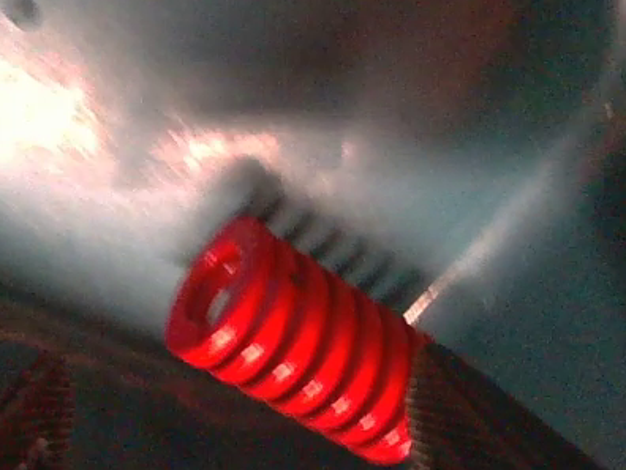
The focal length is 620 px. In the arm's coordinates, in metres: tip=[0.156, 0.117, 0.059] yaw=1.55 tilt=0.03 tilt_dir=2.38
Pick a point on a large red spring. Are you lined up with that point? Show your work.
Large red spring: pixel (263, 317)
Spot straight below the gripper: (239, 297)
Error right in the picture ≈ 0.005 m
Error up in the picture ≈ -0.003 m
Picture right, in the arm's axes = (cos(yaw), sin(yaw)) = (cos(1.55), sin(1.55)) = (0.021, 1.000)
Picture up, in the arm's axes = (-sin(yaw), cos(yaw)) = (-1.000, 0.021)
Move = error right × picture right + error up × picture up = 0.005 × (0.021, 1.000) + (-0.003) × (-1.000, 0.021) = (0.003, 0.005) m
Goal = tip + move = (0.156, 0.117) + (0.003, 0.005) = (0.159, 0.122) m
Length of the move = √(0.003² + 0.005²) = 0.006 m
Lined up (within 0.02 m)? 0.006 < 0.02, so yes
